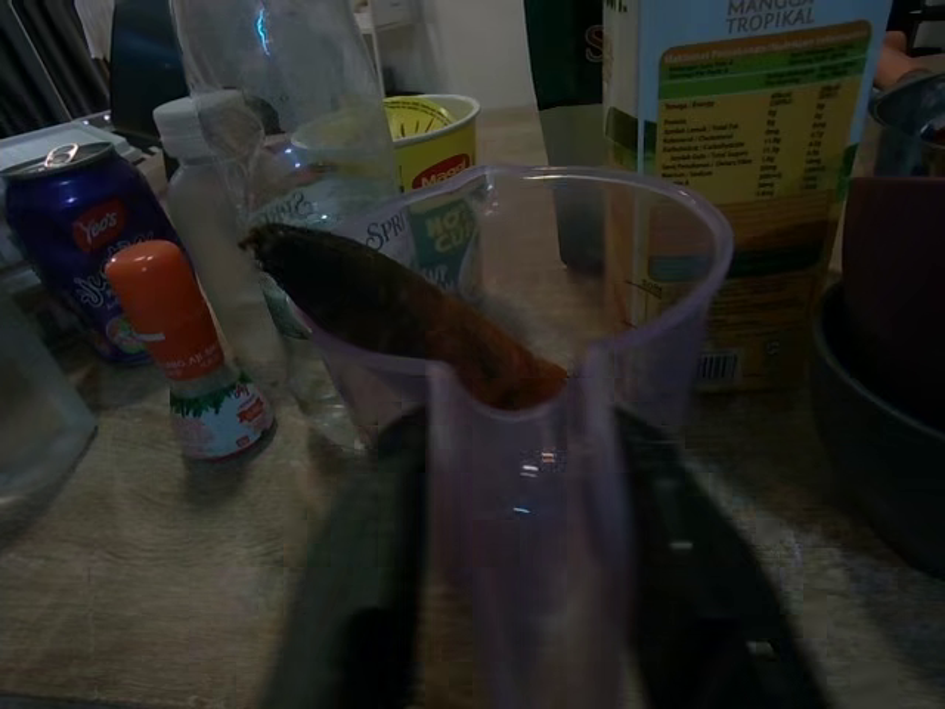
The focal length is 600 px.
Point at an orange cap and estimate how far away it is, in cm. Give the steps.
Position in the image: (149, 273)
Endpoints: (134, 244), (200, 376)
Apparent size = √((200 − 134)² + (376 − 244)²) = 148 px
Actual size ≈ 5.7 cm
Depth = focal length × actual size / apparent size = 600 × 5.7 / 148 = 23.1 cm
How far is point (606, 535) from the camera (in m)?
0.084
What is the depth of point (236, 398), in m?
0.258
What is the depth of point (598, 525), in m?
0.086
